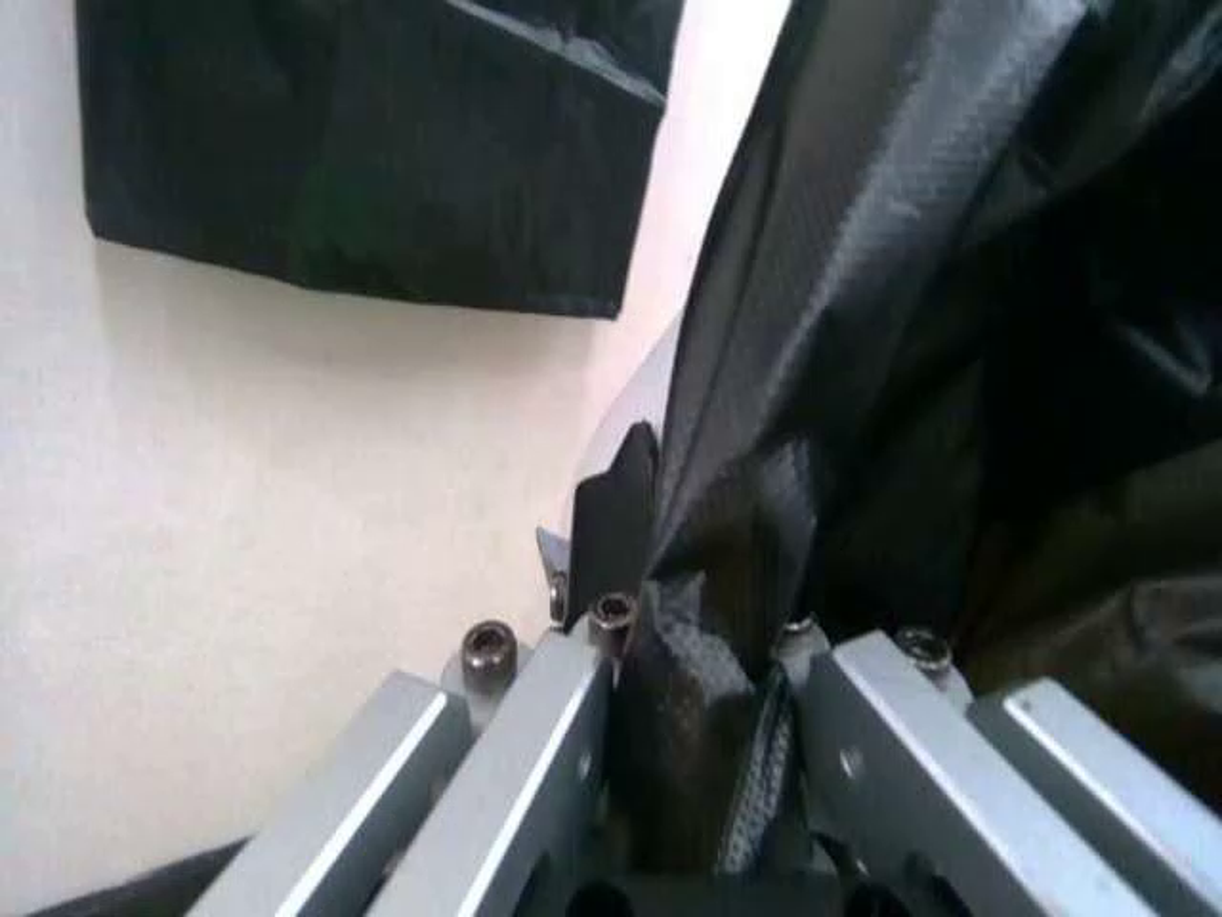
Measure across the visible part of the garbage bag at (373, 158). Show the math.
True size ≈ 30.2 cm
Edges: (84, 158), (648, 158)
Size in the image = 648 - 84 = 564 px
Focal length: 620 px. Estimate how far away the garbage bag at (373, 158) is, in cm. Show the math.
Distance = focal length × true size / size in the image = 620 × 30.2 / 564 = 33.2 cm
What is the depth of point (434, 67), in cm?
32.1
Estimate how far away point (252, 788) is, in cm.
46.8
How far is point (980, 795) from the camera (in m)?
0.065
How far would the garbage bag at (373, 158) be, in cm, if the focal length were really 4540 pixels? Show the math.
Distance = focal length × true size / size in the image = 4540 × 30.2 / 564 = 243.1 cm
